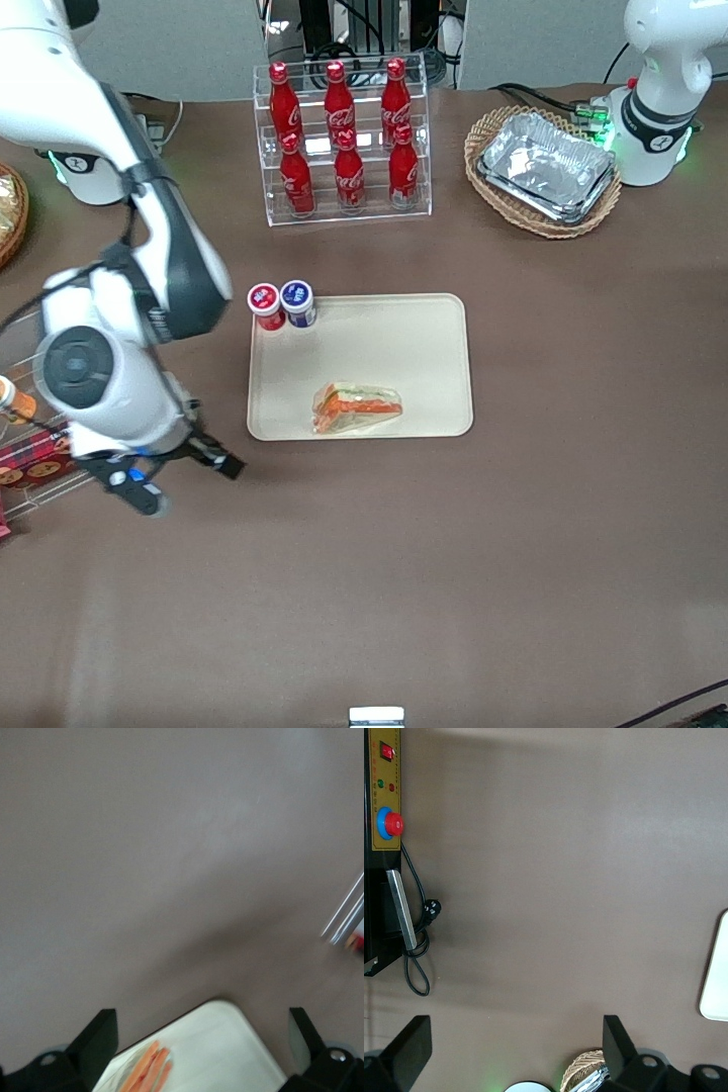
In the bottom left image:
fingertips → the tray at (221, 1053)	0.265 meters
